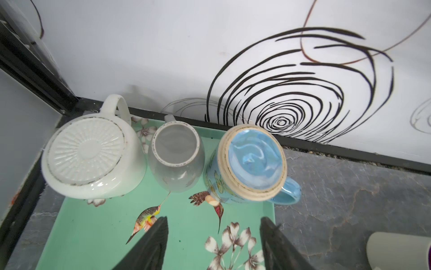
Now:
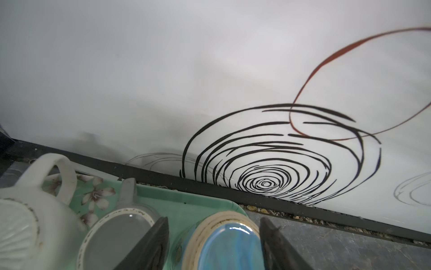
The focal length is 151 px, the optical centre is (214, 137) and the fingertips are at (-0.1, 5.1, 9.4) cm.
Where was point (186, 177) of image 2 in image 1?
[210, 121]
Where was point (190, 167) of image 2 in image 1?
[213, 111]
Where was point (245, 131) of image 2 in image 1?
[260, 65]
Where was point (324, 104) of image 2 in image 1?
[333, 23]
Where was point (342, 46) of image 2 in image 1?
out of view
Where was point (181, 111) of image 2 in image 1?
[204, 52]
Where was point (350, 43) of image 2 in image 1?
out of view
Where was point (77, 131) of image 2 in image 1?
[123, 84]
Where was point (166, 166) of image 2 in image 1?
[193, 111]
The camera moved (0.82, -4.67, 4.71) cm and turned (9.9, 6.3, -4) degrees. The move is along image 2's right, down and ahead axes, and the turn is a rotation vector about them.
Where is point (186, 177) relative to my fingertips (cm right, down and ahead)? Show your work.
Match in image 1: (210, 121)
Lens distortion: small, but non-square pixels can throw off triangulation
Depth by eye: about 27.7 cm
Right of the camera: about -5.1 cm
Down from the camera: about 6.8 cm
From the fingertips = (right, down, depth) - fingertips = (-5.1, 6.8, 27.7) - (-0.1, 5.1, 9.4) = (-5.0, 1.7, 18.3) cm
Is that point where the fingertips would close? no
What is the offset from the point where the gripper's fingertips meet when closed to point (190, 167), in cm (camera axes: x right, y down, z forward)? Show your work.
Match in image 1: (213, 111)
Lens distortion: small, but non-square pixels can throw off triangulation
Depth by eye: about 26.0 cm
Right of the camera: about -4.2 cm
Down from the camera: about 4.9 cm
From the fingertips = (right, down, depth) - fingertips = (-4.2, 4.9, 26.0) - (-0.1, 5.1, 9.4) = (-4.1, -0.2, 16.6) cm
Is that point where the fingertips would close? no
